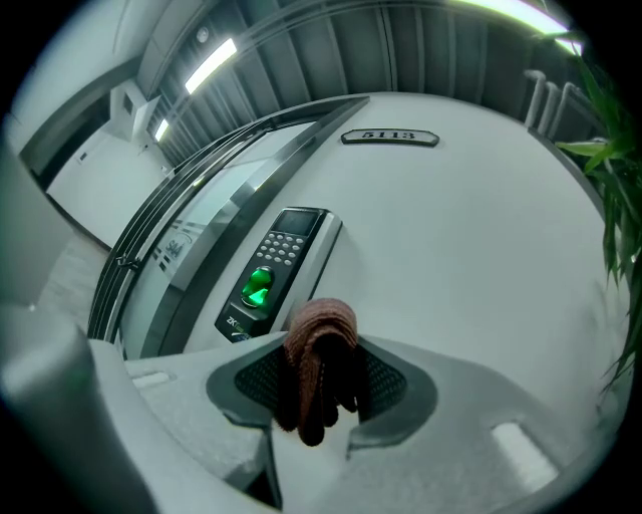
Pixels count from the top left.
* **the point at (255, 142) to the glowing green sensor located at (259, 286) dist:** 130.8 centimeters.
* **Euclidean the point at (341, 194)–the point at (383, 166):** 11.4 centimeters.
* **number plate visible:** Yes.
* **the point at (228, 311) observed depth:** 13.8 centimeters.
